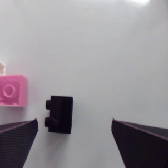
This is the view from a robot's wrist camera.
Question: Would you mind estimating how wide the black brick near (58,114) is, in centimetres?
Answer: 1.9

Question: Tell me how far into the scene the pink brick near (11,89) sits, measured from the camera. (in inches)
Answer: 4.7

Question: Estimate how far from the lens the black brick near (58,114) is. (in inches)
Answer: 4.1

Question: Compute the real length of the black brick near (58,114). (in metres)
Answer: 0.031

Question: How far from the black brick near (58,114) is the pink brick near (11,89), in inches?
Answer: 2.3

